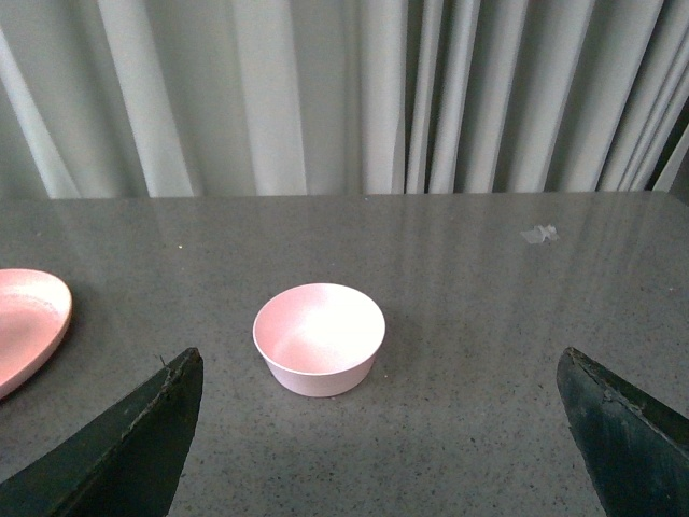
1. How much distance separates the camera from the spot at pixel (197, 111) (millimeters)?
From the lens, the spot at pixel (197, 111) is about 681 mm away.
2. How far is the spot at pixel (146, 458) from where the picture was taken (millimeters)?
Looking through the camera, the spot at pixel (146, 458) is about 76 mm away.
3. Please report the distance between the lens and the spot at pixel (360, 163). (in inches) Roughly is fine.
Measured from the camera, the spot at pixel (360, 163) is 28 in away.
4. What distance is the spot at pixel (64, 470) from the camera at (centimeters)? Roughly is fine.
Looking through the camera, the spot at pixel (64, 470) is about 6 cm away.
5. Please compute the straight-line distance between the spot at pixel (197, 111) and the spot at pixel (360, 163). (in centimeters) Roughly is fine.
The 3D distance between the spot at pixel (197, 111) and the spot at pixel (360, 163) comes to 27 cm.
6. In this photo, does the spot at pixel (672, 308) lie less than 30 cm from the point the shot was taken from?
no
